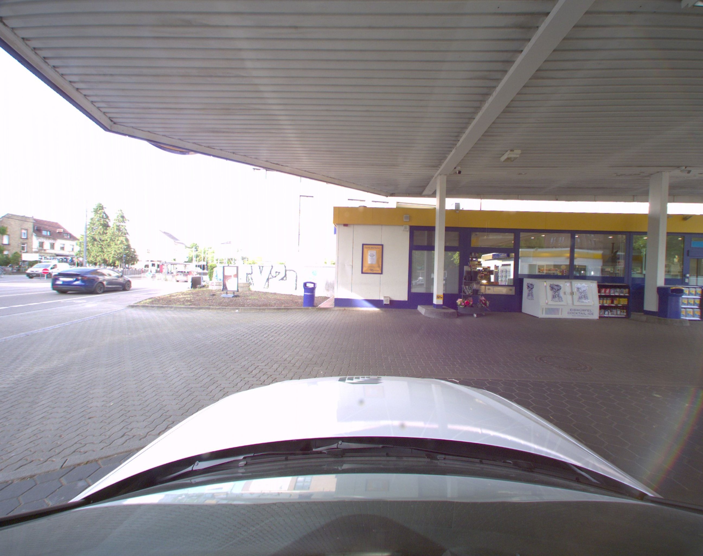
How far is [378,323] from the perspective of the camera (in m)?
7.16

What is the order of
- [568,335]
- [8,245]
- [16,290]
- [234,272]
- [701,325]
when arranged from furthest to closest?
[8,245] → [16,290] → [234,272] → [701,325] → [568,335]

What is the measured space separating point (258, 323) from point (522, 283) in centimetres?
882

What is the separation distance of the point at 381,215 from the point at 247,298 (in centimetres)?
767

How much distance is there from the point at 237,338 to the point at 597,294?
1139 centimetres

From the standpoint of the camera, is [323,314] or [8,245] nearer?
[323,314]

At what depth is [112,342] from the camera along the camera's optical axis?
585 cm

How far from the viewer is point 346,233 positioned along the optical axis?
939 cm

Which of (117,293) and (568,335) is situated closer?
(568,335)

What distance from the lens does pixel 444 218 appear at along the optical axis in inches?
329

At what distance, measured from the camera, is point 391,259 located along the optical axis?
9.35 metres

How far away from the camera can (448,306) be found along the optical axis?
9.28m

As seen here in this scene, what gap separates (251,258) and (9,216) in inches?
2519

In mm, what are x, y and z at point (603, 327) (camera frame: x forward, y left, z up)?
(7194, -6765, -1366)

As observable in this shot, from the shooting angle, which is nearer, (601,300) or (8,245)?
(601,300)

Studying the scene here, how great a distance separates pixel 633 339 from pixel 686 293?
5130 mm

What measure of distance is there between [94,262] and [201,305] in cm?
7598

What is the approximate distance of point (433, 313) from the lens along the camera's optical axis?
7.93 metres

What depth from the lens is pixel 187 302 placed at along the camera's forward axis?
11.2 meters

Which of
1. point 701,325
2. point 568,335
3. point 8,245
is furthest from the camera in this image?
point 8,245

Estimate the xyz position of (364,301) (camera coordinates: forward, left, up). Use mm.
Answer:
(9410, -308, -875)

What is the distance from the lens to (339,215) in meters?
9.27

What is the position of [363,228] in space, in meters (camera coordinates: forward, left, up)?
(9.35, -0.26, 1.67)
